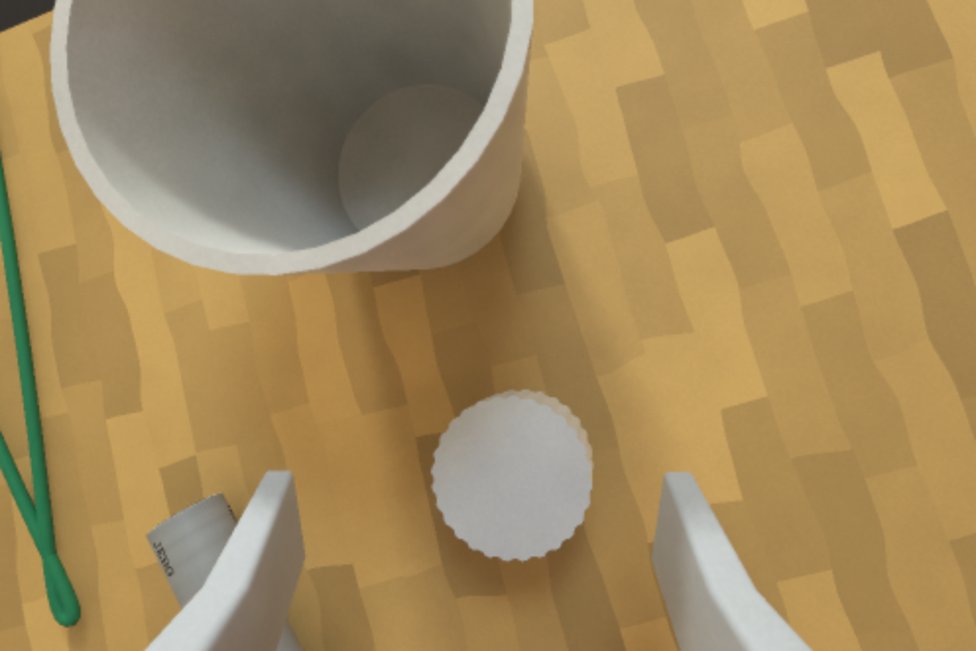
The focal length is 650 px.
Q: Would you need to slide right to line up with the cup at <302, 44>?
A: no
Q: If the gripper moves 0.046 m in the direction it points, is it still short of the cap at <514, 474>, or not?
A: no
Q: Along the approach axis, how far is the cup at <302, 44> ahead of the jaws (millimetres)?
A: Around 67 mm forward.
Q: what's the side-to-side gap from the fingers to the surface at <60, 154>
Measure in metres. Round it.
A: About 0.13 m left.
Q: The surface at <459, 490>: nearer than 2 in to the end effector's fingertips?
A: yes
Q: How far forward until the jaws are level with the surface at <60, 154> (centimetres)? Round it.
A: 11 cm ahead.
